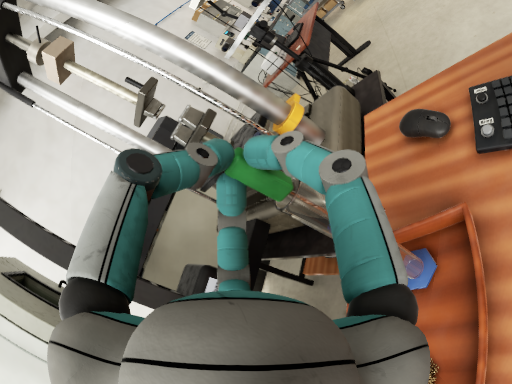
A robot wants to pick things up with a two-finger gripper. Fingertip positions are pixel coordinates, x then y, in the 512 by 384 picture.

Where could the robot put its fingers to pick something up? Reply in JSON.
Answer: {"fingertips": [[419, 146], [433, 109]]}

